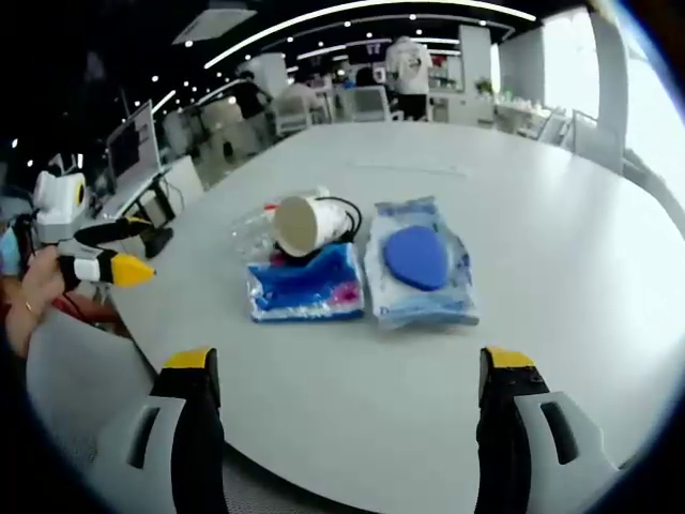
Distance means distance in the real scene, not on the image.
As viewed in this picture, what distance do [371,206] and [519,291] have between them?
26.6cm

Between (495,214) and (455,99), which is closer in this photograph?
(495,214)

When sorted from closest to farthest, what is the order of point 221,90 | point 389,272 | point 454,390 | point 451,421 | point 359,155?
point 451,421 → point 454,390 → point 389,272 → point 359,155 → point 221,90

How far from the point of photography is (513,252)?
25.4 cm

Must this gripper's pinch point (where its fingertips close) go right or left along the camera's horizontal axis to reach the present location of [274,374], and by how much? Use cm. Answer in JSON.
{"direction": "left", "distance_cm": 8.1}

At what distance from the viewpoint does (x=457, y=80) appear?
10.313 feet

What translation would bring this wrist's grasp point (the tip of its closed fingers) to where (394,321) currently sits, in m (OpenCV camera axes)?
(0.031, 0.005, 0.065)

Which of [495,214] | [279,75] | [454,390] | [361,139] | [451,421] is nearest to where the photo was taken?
[451,421]

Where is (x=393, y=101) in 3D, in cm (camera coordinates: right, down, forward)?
(50.1, -163.8, 201.0)

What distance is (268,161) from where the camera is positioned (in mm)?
705

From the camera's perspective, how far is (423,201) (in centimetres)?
32.3

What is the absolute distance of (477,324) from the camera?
195mm

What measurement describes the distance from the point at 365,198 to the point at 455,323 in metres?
0.274

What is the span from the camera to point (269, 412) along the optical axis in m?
0.161

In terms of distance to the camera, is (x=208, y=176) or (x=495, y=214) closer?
(x=495, y=214)

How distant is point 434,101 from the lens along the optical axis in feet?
7.616

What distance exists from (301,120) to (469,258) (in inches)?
118.27

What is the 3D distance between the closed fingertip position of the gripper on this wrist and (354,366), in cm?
7.8

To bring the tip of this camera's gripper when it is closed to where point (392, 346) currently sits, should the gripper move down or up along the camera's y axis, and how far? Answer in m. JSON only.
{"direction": "down", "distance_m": 0.032}

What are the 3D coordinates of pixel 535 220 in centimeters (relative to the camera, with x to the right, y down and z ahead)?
(33.3, -5.9, 29.5)

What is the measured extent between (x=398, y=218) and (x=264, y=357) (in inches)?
10.06

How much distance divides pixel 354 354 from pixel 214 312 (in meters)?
0.192

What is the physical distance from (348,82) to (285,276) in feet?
11.923

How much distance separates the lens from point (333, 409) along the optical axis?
161mm

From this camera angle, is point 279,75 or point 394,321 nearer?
point 394,321

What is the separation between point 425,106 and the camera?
2145mm

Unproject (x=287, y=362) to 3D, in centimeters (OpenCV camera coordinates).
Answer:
(-5.8, 10.7, 20.0)
